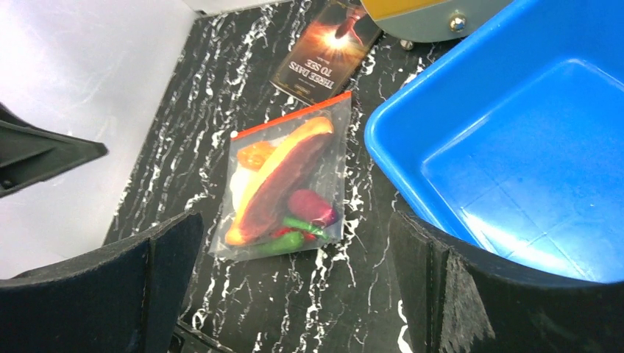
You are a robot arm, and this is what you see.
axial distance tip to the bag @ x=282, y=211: 18.4 cm
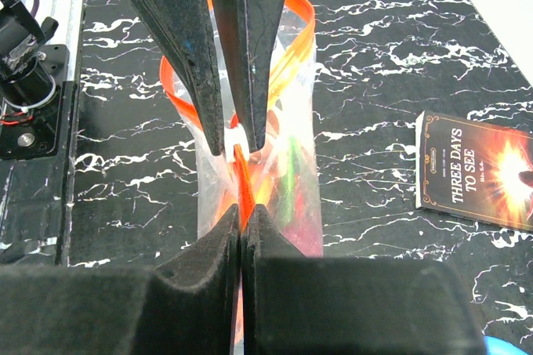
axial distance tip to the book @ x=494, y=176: 19.2 cm
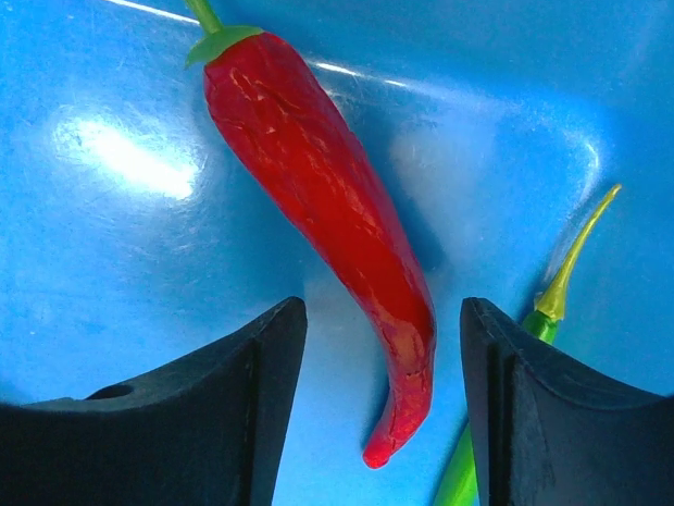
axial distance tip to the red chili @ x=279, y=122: 0.5 cm
